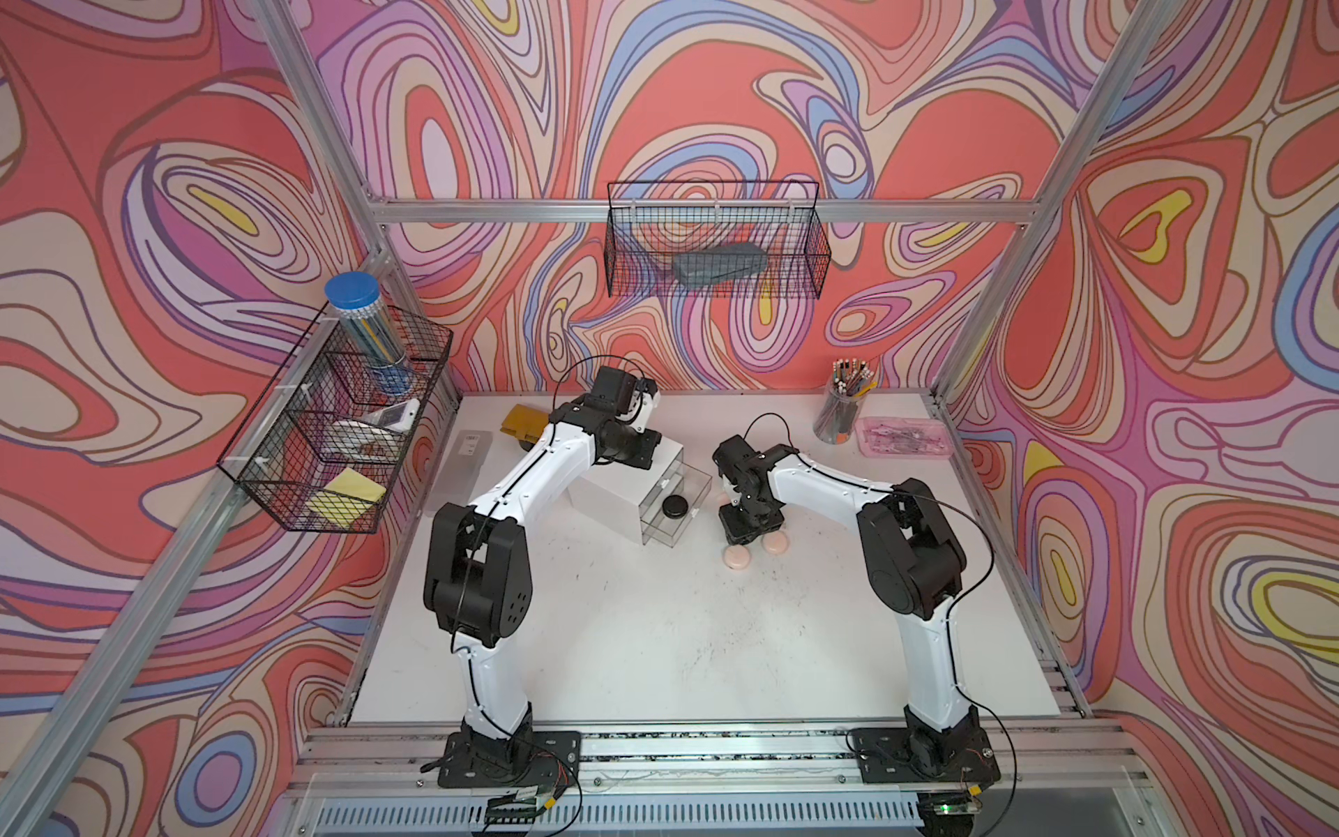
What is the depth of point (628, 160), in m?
0.873
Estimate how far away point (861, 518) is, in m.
0.556
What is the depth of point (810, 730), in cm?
78.3
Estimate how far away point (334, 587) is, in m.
0.846
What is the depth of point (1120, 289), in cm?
76.4
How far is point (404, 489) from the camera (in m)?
1.052
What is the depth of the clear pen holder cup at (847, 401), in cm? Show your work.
Opposite edges: (836, 444), (858, 358)
Actual span: about 19.1 cm
Span in pixels = sqrt((858 - 836)^2 + (444 - 358)^2) = 89 px
Focal length: about 510 px
Depth = focal length * actual span / span in pixels = 510 * 19.1 / 89 = 109.4 cm
